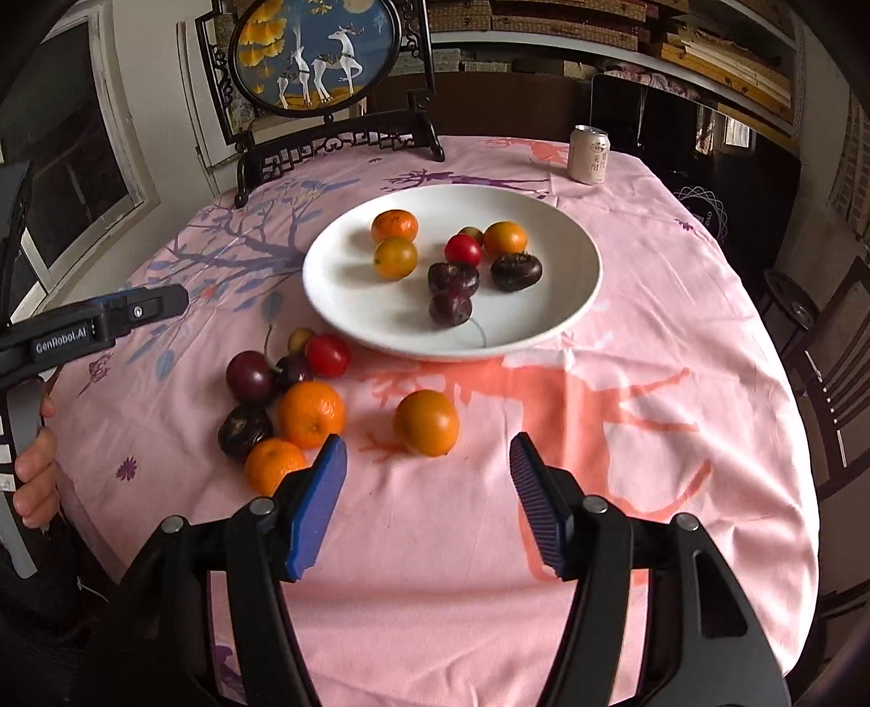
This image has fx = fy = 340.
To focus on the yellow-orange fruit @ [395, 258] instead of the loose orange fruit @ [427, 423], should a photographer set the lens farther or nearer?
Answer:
farther
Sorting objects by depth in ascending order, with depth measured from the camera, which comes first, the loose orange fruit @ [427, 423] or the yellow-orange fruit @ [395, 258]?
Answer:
the loose orange fruit
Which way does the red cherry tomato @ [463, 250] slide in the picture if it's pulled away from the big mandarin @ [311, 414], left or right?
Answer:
right
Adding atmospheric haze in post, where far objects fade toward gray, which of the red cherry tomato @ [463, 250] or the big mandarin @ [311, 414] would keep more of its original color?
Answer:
the big mandarin
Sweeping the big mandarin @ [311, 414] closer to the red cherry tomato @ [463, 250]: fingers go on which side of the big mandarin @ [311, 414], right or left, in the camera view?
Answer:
left
